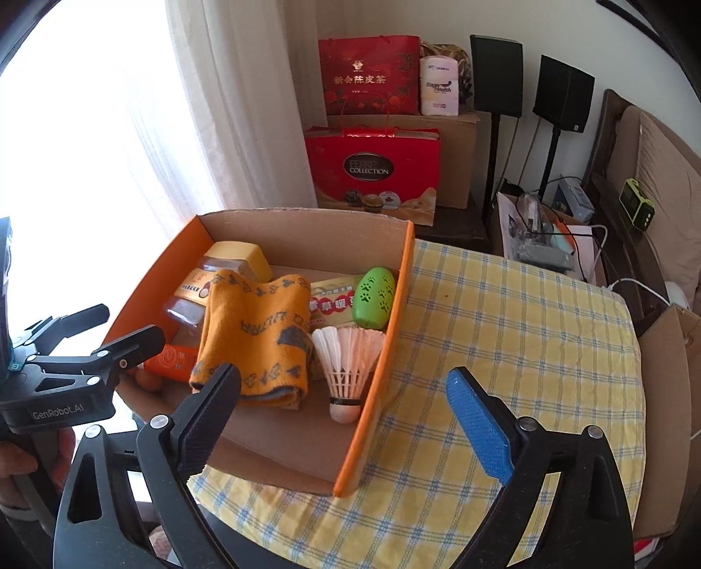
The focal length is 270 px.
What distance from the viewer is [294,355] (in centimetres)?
20.6

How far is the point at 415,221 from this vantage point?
2.166 feet

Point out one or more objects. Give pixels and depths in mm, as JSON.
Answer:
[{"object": "orange tube", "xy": [173, 361], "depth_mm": 247}]

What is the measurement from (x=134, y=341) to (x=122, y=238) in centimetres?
31.5

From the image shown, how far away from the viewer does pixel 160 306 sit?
0.954 feet

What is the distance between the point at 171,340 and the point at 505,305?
43.4 centimetres

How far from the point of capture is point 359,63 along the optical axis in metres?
0.444

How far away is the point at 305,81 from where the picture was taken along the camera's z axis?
498 mm

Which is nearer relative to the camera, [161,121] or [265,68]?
[161,121]

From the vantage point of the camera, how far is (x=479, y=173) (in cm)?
80.4

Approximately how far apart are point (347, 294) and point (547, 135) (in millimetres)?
955

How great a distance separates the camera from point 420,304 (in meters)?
0.301

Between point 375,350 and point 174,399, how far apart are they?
0.243 m

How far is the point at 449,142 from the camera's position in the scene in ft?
1.801

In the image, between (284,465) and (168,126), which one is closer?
(284,465)

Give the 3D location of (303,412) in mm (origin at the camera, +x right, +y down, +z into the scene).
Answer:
(-38, 116, 236)

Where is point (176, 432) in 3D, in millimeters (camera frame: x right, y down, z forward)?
(-50, 42, 60)

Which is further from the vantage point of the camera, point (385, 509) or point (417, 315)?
point (417, 315)
